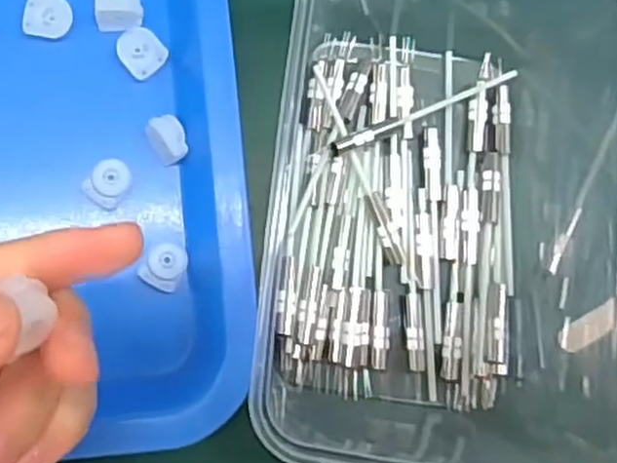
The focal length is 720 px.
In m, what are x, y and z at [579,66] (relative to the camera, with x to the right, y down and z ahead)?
(0.105, -0.067, 0.309)

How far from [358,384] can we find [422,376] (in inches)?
0.99

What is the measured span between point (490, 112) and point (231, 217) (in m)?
0.117

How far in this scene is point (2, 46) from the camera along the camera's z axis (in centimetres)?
26.3

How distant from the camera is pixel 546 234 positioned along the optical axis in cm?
30.0

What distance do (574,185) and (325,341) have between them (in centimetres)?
11.2

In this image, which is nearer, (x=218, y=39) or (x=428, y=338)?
(x=218, y=39)

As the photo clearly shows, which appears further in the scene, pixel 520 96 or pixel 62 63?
pixel 520 96

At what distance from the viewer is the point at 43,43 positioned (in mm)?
267

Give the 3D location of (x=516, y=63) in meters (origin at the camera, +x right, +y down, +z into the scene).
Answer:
(0.081, -0.068, 0.306)

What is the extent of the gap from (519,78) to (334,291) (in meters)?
0.114

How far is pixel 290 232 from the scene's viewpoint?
27.3cm

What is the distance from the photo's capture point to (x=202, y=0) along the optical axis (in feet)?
0.845

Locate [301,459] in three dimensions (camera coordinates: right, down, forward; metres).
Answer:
(-0.003, 0.066, 0.219)

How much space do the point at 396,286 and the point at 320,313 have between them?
0.032 metres

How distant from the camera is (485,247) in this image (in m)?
0.293

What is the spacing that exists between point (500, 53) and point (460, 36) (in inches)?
0.67

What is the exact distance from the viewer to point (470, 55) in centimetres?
30.3

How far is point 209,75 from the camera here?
0.840 feet

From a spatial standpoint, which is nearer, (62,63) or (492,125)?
(62,63)

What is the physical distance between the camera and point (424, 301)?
290mm
